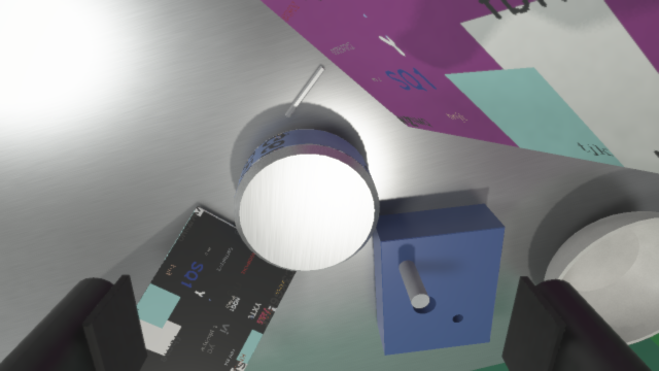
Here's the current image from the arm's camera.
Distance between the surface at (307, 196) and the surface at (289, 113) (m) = 0.050 meters
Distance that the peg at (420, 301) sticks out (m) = 0.031 meters
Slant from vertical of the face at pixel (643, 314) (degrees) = 24°
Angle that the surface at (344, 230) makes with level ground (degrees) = 0°
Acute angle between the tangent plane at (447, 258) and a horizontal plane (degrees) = 0°
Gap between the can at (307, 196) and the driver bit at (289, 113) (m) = 0.007 meters
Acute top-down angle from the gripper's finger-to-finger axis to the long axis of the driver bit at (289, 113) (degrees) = 53°
